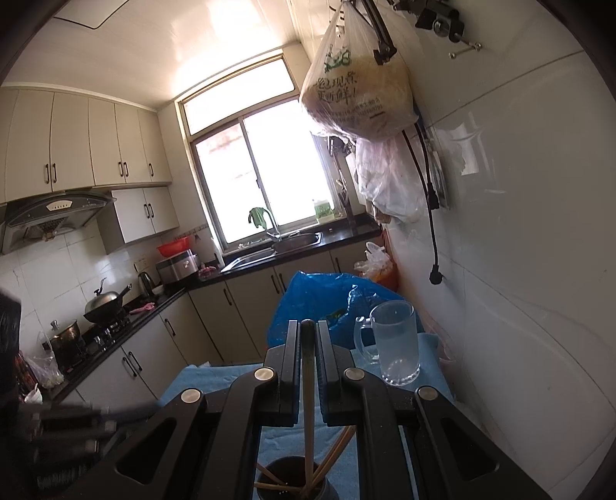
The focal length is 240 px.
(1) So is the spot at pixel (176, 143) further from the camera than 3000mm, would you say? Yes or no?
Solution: No
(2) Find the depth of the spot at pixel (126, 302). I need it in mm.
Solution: Depth: 1517mm.
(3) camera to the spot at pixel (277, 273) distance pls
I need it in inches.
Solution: Looks like 59.4in.
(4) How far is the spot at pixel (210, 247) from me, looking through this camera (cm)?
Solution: That's 208.7cm.
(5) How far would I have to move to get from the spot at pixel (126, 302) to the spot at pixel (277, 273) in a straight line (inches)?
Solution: It comes to 51.4in.
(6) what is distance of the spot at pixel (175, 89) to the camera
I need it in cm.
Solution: Roughly 154.3cm from the viewpoint.
